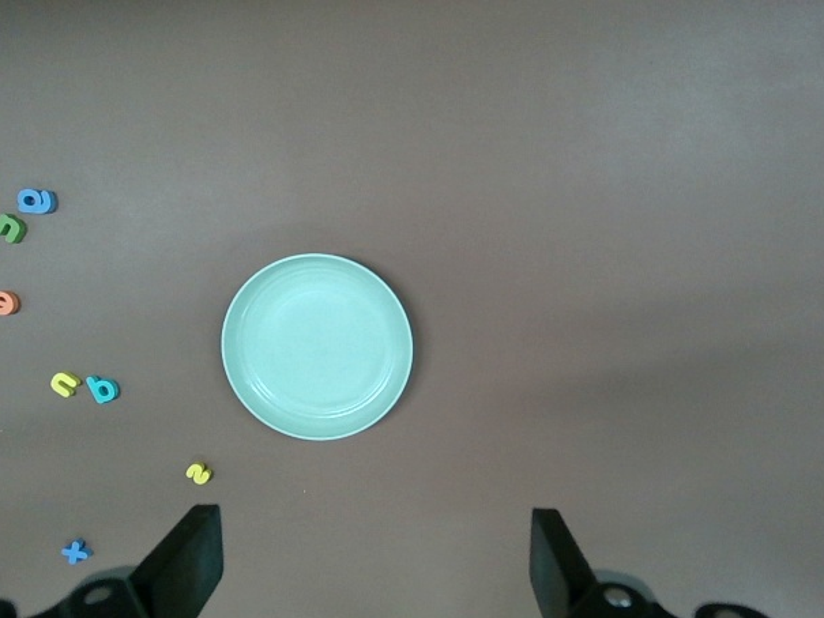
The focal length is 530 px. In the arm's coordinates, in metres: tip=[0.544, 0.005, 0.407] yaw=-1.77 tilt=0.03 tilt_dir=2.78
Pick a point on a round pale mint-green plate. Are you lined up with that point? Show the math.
Round pale mint-green plate: pixel (318, 336)
Going straight down, the gripper lands at: (404, 330)
Gap right in the image ≈ -0.093 m
Gap up in the image ≈ -0.009 m
Image right, in the arm's axes = (cos(yaw), sin(yaw)) = (cos(-1.77), sin(-1.77)) = (-0.198, -0.980)
Image up, in the arm's axes = (-sin(yaw), cos(yaw)) = (0.980, -0.198)
Move = gap right · image right + gap up · image up = -0.093 · (-0.198, -0.980) + (-0.009) · (0.980, -0.198) = (0.010, 0.093) m
Target = tip + move = (0.544, 0.005) + (0.010, 0.093) = (0.554, 0.098) m
Distance to move = √(0.010² + 0.093²) = 0.094 m
Lined up (within 0.02 m)? 0.094 ≥ 0.02, so no
